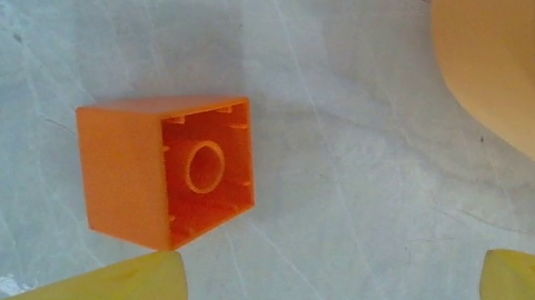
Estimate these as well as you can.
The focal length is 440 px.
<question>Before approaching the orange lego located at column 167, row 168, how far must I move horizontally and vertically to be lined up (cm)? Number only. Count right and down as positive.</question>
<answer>-3.9, -1.4</answer>
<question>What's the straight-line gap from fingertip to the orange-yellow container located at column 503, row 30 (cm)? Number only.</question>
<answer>6.4</answer>
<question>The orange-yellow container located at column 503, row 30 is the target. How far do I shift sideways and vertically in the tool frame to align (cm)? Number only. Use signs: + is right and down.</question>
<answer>3.7, -4.6</answer>
